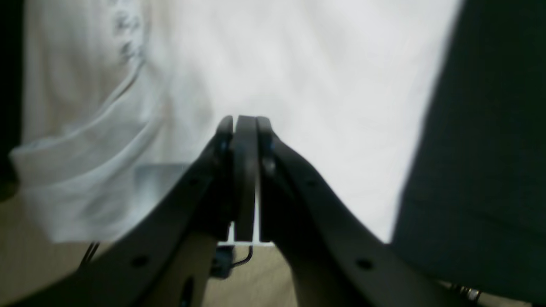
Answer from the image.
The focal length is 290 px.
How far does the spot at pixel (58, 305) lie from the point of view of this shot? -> 1.7 in
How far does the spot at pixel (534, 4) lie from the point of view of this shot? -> 7.8 in
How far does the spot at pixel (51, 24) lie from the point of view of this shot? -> 5.8 in
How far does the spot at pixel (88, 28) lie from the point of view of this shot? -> 5.8 in
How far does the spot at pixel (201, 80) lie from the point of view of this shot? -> 6.8 in
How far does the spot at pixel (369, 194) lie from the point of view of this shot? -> 8.2 in
